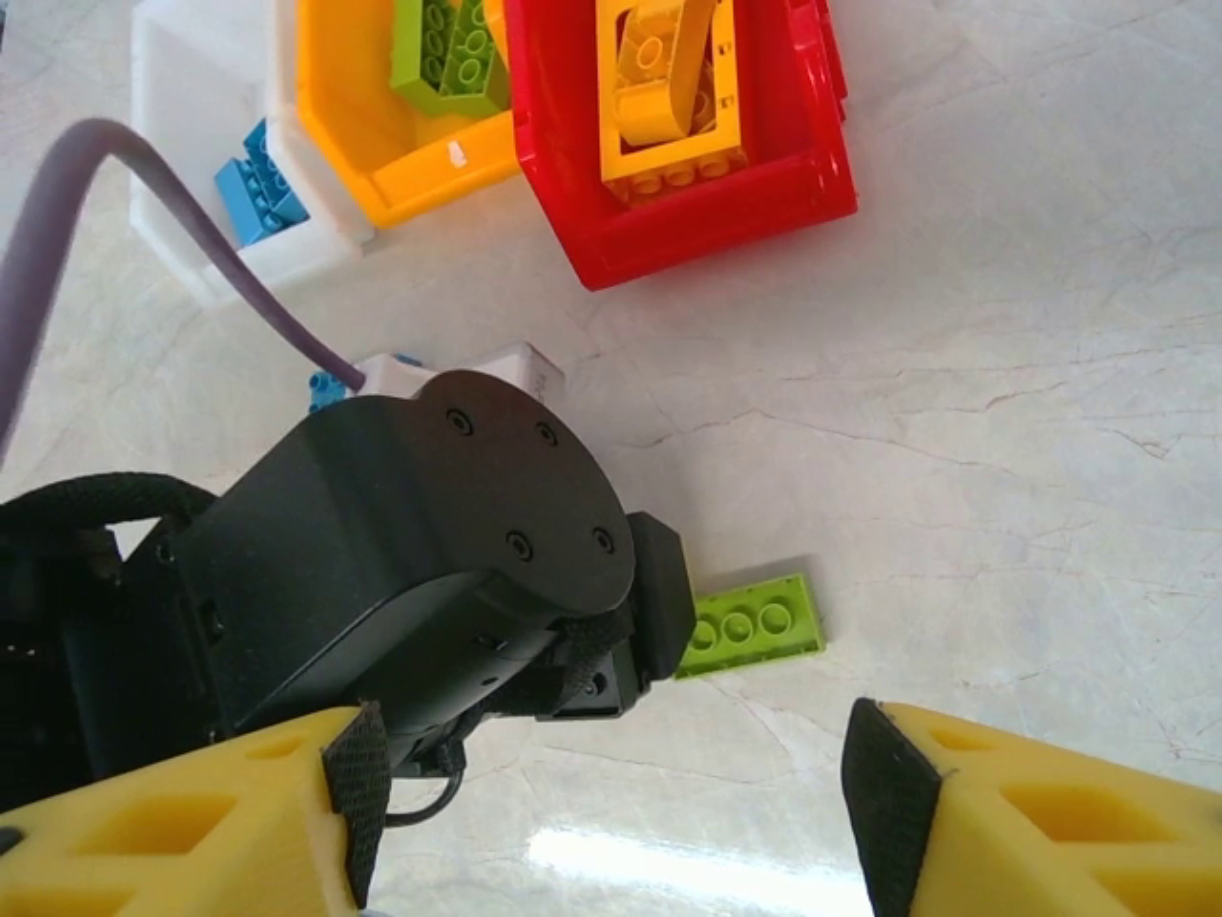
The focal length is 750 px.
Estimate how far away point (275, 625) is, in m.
0.122
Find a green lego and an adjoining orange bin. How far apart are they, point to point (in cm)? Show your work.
Green lego: pixel (760, 621), depth ≈ 30.2 cm
Adjoining orange bin: pixel (405, 163), depth ≈ 37.6 cm
Difference in the image plane ≈ 27.0 cm
Depth difference = 37.6 − 30.2 = 7.4 cm
Distance = √(difference in the image plane² + depth difference²) = √(27.0² + 7.4²) = 28.0 cm
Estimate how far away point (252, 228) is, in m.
0.441
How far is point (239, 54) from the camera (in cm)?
49.0
